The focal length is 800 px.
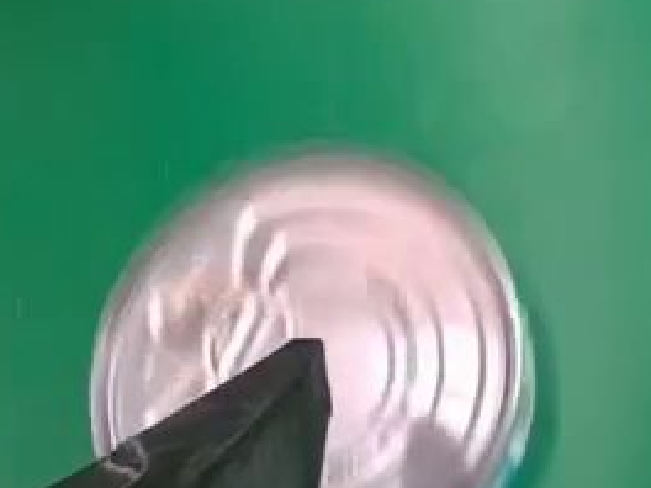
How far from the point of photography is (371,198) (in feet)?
0.55

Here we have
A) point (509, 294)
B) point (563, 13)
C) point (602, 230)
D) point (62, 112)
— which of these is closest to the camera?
point (509, 294)

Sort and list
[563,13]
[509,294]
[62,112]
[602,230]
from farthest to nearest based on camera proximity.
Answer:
[62,112] → [563,13] → [602,230] → [509,294]

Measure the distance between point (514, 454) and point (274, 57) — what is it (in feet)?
0.42

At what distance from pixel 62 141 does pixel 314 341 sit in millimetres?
160

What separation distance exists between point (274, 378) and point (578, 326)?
101 mm

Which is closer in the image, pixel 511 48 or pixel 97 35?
pixel 511 48

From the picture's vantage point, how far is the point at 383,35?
216 millimetres

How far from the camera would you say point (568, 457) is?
0.542 feet

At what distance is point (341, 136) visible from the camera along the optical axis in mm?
211

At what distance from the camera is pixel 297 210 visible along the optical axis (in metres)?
0.17

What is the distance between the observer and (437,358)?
153 millimetres

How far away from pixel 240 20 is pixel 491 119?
82 mm

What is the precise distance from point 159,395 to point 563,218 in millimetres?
96

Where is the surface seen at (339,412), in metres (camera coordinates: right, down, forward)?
(0.003, 0.033, 0.158)

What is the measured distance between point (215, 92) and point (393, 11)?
5.4 cm

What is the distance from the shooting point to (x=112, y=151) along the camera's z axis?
0.24 m

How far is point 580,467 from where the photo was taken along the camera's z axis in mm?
163

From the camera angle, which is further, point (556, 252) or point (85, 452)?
point (85, 452)

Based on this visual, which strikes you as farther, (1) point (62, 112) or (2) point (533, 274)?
(1) point (62, 112)

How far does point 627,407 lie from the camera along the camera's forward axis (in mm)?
163

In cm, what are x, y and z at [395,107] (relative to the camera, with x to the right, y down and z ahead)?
(1.9, -3.5, 20.8)

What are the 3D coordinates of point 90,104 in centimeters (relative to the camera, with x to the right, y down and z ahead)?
(-6.5, -4.0, 24.5)
